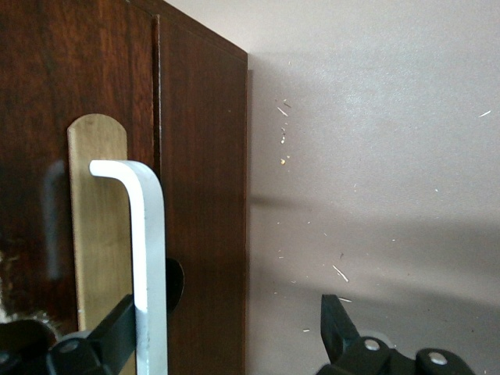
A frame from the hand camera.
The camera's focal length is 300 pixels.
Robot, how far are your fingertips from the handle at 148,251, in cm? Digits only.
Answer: 6.1
